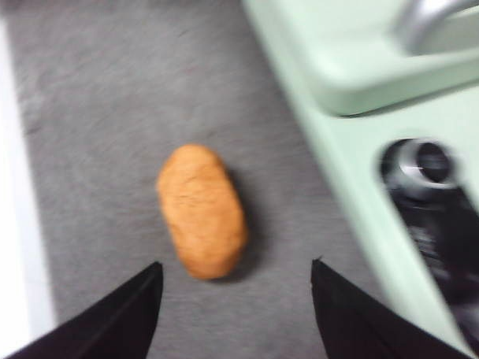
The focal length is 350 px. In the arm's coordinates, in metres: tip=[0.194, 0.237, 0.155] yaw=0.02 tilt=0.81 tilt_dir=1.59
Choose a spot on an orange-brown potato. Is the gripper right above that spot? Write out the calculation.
Orange-brown potato: at (201, 206)
Where the gripper would land: (235, 312)
Offset right in the picture ≈ -0.022 m
Offset up in the picture ≈ 0.056 m
Picture right, in the arm's axes = (cos(yaw), sin(yaw)) = (cos(0.02), sin(0.02)) = (1.000, 0.020)
Picture up, in the arm's axes = (-sin(yaw), cos(yaw)) = (-0.020, 1.000)
Move = offset right × picture right + offset up × picture up = -0.022 × (1.000, 0.020) + 0.056 × (-0.020, 1.000) = (-0.023, 0.056) m
Target = tip + move = (0.194, 0.237) + (-0.023, 0.056) = (0.171, 0.293) m
Length of the move = √((-0.023)² + 0.056²) = 0.061 m
Lined up (within 0.02 m)? 0.061 ≥ 0.02, so no
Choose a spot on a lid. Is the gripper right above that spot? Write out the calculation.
Lid: at (369, 55)
Where the gripper would land: (235, 312)
Offset right in the picture ≈ 0.077 m
Offset up in the picture ≈ 0.136 m
Picture right, in the arm's axes = (cos(yaw), sin(yaw)) = (cos(0.02), sin(0.02)) = (1.000, 0.020)
Picture up, in the arm's axes = (-sin(yaw), cos(yaw)) = (-0.020, 1.000)
Move = offset right × picture right + offset up × picture up = 0.077 × (1.000, 0.020) + 0.136 × (-0.020, 1.000) = (0.074, 0.138) m
Target = tip + move = (0.194, 0.237) + (0.074, 0.138) = (0.268, 0.375) m
Length of the move = √(0.074² + 0.138²) = 0.157 m
Lined up (within 0.02 m)? 0.157 ≥ 0.02, so no
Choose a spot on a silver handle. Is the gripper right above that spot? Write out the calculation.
Silver handle: at (421, 15)
Where the gripper would land: (235, 312)
Offset right in the picture ≈ 0.100 m
Offset up in the picture ≈ 0.144 m
Picture right, in the arm's axes = (cos(yaw), sin(yaw)) = (cos(0.02), sin(0.02)) = (1.000, 0.020)
Picture up, in the arm's axes = (-sin(yaw), cos(yaw)) = (-0.020, 1.000)
Move = offset right × picture right + offset up × picture up = 0.100 × (1.000, 0.020) + 0.144 × (-0.020, 1.000) = (0.097, 0.146) m
Target = tip + move = (0.194, 0.237) + (0.097, 0.146) = (0.291, 0.383) m
Length of the move = √(0.097² + 0.146²) = 0.175 m
Lined up (within 0.02 m)? 0.175 ≥ 0.02, so no
